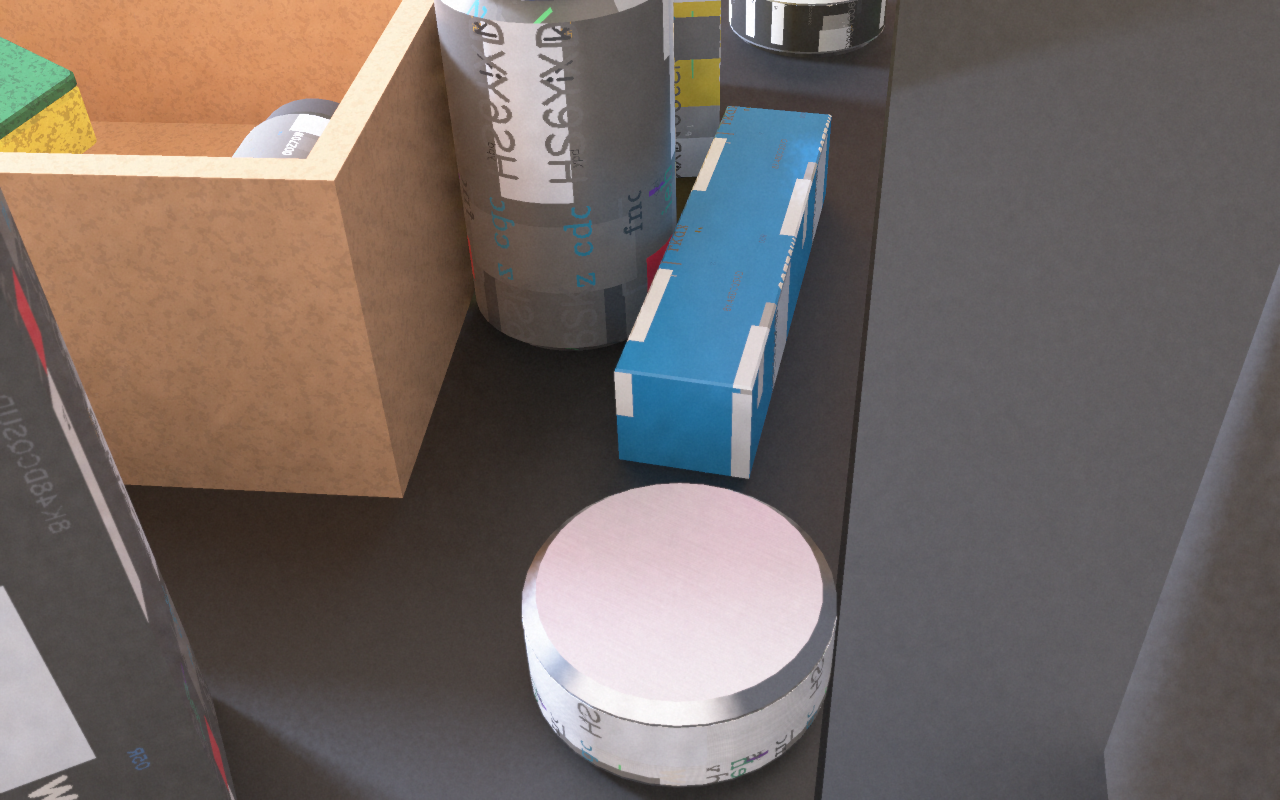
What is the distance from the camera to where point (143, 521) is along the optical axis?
1.338 feet

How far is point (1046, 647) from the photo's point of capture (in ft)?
4.003

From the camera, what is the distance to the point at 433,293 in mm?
441

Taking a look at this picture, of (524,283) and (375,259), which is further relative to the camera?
(524,283)

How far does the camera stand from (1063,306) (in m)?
1.647

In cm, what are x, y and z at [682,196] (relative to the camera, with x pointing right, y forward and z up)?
(1.9, 55.3, 9.1)

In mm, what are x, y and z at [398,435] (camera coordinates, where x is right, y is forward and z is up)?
(-79, 405, -12)

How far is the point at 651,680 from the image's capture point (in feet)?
1.016

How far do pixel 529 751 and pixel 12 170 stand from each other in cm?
21.4

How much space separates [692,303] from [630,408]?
0.045 m

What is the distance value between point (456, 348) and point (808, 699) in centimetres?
21.2

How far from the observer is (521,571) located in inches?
15.19

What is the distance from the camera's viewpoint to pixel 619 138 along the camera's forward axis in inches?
16.24

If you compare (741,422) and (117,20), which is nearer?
(741,422)

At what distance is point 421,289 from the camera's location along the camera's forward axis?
0.425 metres

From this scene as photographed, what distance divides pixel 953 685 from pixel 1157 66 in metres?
1.438

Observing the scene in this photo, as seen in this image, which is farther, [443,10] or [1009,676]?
[1009,676]
